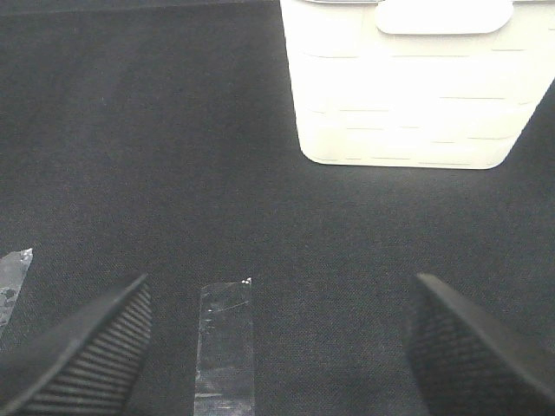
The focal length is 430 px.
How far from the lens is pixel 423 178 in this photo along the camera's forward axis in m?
0.445

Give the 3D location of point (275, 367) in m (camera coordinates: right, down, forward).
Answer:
(-0.002, 0.134, 0.334)

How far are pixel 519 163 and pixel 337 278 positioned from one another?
9.24 inches

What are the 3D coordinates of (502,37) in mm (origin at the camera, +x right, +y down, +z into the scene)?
(164, -113, 319)

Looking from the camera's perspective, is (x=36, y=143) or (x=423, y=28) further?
(x=36, y=143)

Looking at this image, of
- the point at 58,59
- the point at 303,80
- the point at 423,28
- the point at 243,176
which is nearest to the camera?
the point at 423,28

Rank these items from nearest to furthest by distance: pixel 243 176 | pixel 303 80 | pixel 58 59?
1. pixel 303 80
2. pixel 243 176
3. pixel 58 59

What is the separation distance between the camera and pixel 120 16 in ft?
2.234

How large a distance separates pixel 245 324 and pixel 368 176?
0.648 feet

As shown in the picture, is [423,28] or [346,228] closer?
[423,28]

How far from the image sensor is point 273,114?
0.519m

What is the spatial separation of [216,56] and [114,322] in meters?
0.555

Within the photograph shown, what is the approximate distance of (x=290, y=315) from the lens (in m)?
0.359

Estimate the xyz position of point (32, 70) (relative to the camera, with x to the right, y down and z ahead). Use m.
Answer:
(-0.337, -0.168, 0.602)

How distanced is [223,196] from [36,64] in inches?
14.70

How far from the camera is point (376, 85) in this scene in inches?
14.48

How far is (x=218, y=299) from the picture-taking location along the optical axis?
1.219 ft

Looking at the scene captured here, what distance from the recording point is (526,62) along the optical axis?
33.4cm

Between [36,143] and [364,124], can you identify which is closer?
[364,124]

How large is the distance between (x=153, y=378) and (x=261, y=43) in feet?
1.499

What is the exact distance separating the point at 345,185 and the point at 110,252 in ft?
0.779

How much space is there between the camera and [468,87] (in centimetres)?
36.0

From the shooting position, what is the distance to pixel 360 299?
0.365m
